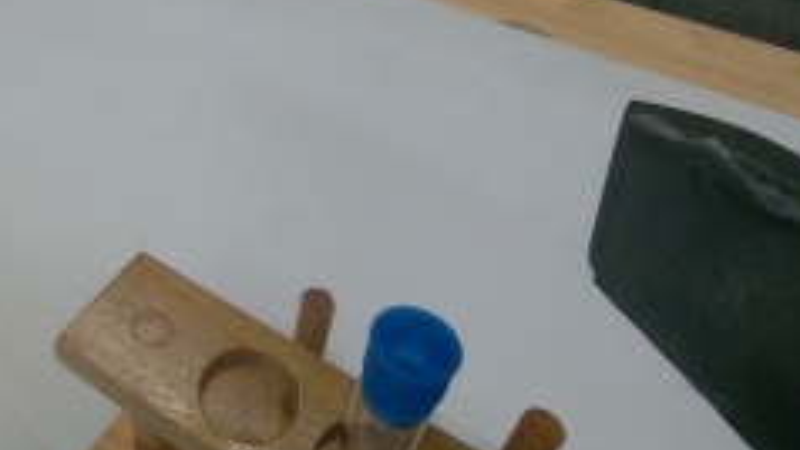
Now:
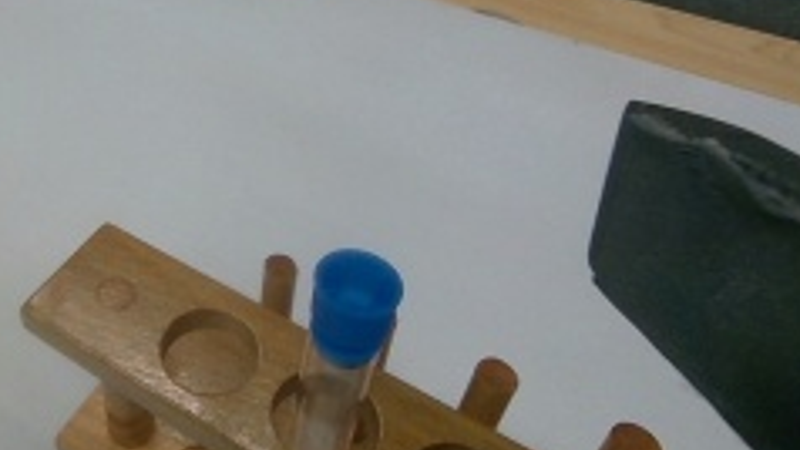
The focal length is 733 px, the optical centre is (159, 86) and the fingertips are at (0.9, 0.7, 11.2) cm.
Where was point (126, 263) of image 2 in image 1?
[161, 296]
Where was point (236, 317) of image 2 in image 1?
[276, 358]
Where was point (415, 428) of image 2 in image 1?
out of view
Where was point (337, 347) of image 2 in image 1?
[391, 408]
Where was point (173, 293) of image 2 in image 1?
[210, 331]
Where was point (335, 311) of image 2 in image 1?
[391, 372]
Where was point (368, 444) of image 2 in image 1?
out of view
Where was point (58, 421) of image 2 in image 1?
[84, 445]
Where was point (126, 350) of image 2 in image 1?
[163, 390]
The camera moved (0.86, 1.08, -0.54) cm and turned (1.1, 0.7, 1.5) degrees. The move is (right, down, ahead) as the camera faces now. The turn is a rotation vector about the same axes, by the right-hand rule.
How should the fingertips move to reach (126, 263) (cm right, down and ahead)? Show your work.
Same point in image 1: (161, 296)
Lens distortion: small
Without the rotation = (161, 296) rotated by (-1.1, -0.7, -1.5) degrees = (158, 311)
Parallax in y = 311 - 263 = 48 px
Pixels from centre = 311 - 86 = 225 px
Depth = (focal length * move down - pixels from centre * move ahead) / parallax = (733 * 1.08 - 225 * (-0.54)) / 48 = (791.64 - (-121.5)) / 48 = 913.14 / 48 = 19.0 cm
Right of the camera = (x - centre x) * depth / focal length = (126 - 159) * 19.0 / 733 = -0.9 cm
Down from the camera = (y - centre y) * depth / focal length = (263 - 86) * 19.0 / 733 = 4.6 cm
Offset = (right, down, depth) - fingertips = (-0.9, 4.6, 19.0) - (0.9, 0.7, 11.2) = (-1.8, 3.9, 7.8) cm
Would the fingertips close on that exact spot? no
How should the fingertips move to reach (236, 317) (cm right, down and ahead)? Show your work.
Same point in image 1: (276, 358)
Lens distortion: small
Without the rotation = (276, 358) rotated by (-1.1, -0.7, -1.5) degrees = (275, 371)
Parallax in y = 371 - 317 = 54 px
Pixels from centre = 371 - 86 = 285 px
Depth = (focal length * move down - pixels from centre * move ahead) / parallax = (733 * 1.08 - 285 * (-0.54)) / 54 = (791.64 - (-153.9)) / 54 = 945.54 / 54 = 17.5 cm
Right of the camera = (x - centre x) * depth / focal length = (236 - 159) * 17.5 / 733 = 1.8 cm
Down from the camera = (y - centre y) * depth / focal length = (317 - 86) * 17.5 / 733 = 5.5 cm
Offset = (right, down, depth) - fingertips = (1.8, 5.5, 17.5) - (0.9, 0.7, 11.2) = (0.9, 4.8, 6.3) cm
Would the fingertips close on that exact spot? no
